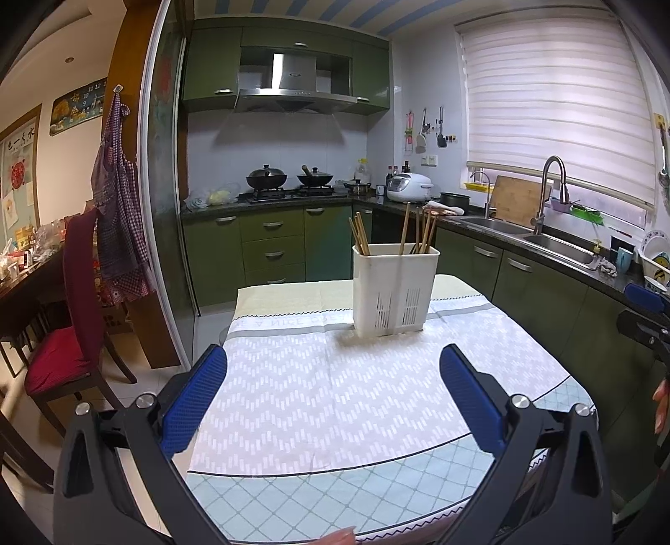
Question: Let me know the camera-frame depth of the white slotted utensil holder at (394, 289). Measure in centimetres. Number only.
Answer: 42.6

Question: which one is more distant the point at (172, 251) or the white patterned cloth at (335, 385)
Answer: point at (172, 251)

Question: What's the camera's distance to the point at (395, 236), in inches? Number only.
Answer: 61.6

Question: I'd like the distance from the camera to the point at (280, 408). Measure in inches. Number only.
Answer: 12.3

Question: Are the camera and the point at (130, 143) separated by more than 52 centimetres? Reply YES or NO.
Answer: YES

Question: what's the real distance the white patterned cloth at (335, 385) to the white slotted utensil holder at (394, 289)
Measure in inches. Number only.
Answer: 7.3

